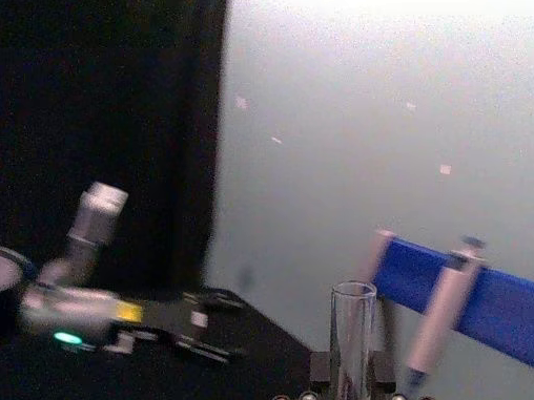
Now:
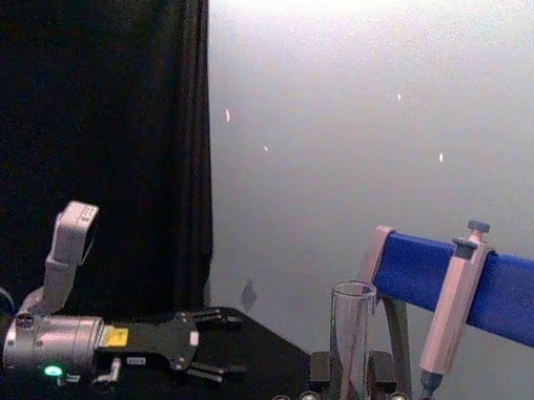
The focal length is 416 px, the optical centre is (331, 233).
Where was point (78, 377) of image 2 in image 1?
[93, 346]
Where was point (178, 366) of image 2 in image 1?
[184, 345]
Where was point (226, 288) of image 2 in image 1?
[223, 269]
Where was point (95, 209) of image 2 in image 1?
[125, 194]
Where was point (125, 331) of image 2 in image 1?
[136, 307]
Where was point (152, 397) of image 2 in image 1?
[151, 369]
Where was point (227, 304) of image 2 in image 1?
[226, 287]
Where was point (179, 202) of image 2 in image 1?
[185, 182]
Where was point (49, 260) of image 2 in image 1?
[74, 236]
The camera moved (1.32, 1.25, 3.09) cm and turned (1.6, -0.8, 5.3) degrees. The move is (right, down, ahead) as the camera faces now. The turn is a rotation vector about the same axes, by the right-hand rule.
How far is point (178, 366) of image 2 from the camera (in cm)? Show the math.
Match in image 1: (184, 345)
Lens distortion: small
Corrected for the turn = (184, 345) rotated by (-1.6, 0.8, -5.3) degrees = (201, 370)
Shift in x = 201 - 178 = 23 px
Pixels from centre = 201 - 331 = -130 px
Depth = (focal length * move right - pixels from centre * move ahead) / shift = (416 * 1.32 - (-130) * 3.09) / 23 = (549.12 - (-401.7)) / 23 = 950.82 / 23 = 41.3 cm
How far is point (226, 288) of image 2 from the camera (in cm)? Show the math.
Match in image 1: (223, 269)
Lens distortion: small
Corrected for the turn = (223, 269) rotated by (-1.6, 0.8, -5.3) degrees = (233, 290)
Shift in x = 233 - 226 = 7 px, too small to triangulate
Depth: about 103.5 cm
